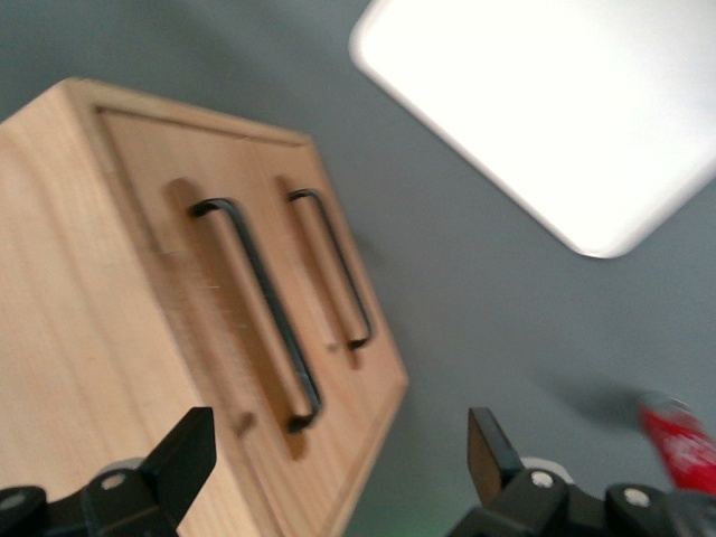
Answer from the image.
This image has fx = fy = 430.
From where this photo was taken, how far away is the point at (550,431)? Use a full sentence.
Answer:
The camera is separated from the point at (550,431) by 53.2 centimetres.
In terms of distance from the camera, does the point at (184,171) exceed the point at (608,330)? (Y/N)
Answer:
N
i need the depth for the point at (39,332)
Use a full sentence.
Answer:
The depth of the point at (39,332) is 26.2 centimetres.
Distance from camera: which is greater, the point at (687,22) or the point at (46,102)? Use a full sentence.
Answer:
Of the point at (687,22) and the point at (46,102), the one sitting further away is the point at (687,22).
What is the true 3D distance from the point at (687,22) to the point at (46,102)? Use a full sentence.
Answer:
A string stretched from the point at (687,22) to the point at (46,102) would measure 52.7 centimetres.
